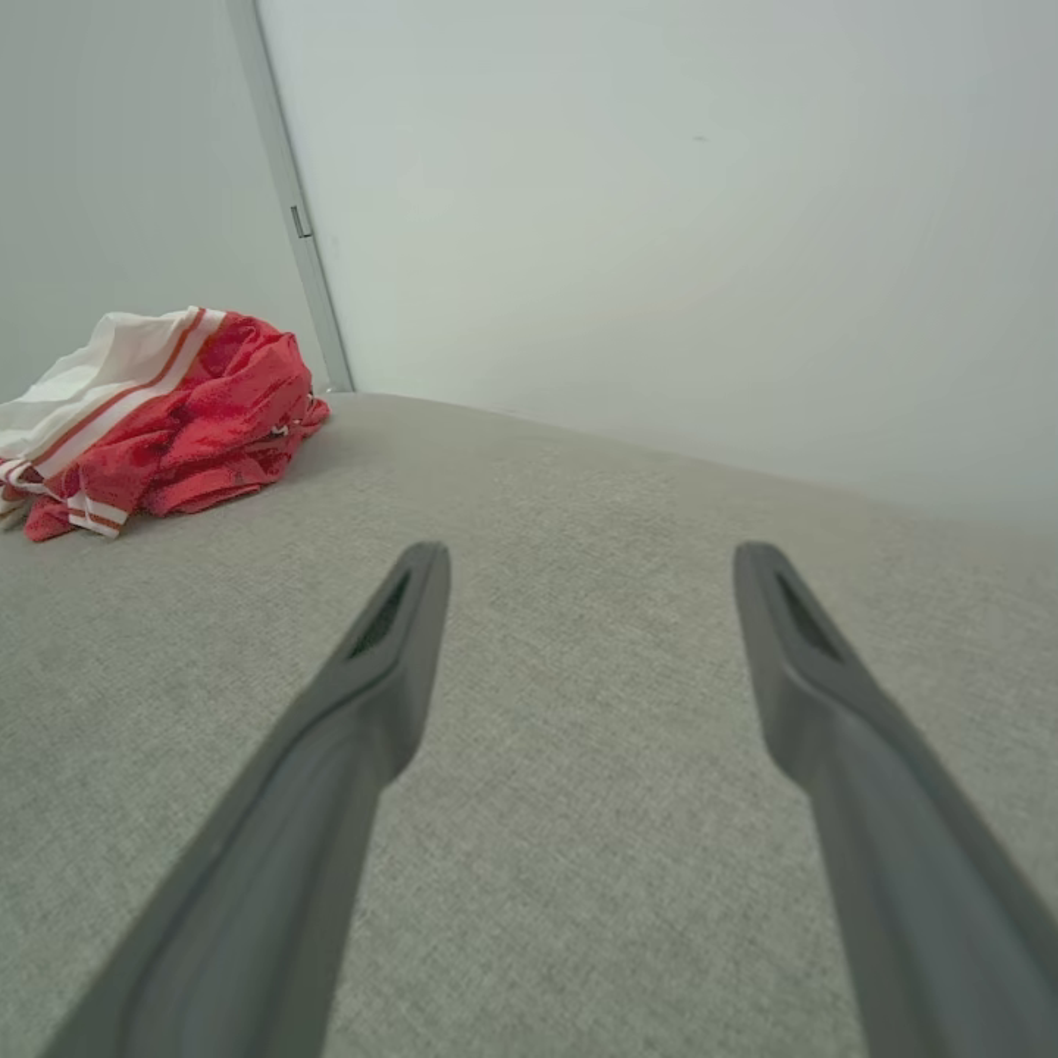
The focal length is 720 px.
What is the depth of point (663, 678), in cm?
23.9
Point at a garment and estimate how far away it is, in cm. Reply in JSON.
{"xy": [156, 428], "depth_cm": 38.6}
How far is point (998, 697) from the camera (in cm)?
22.1
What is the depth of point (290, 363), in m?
0.394
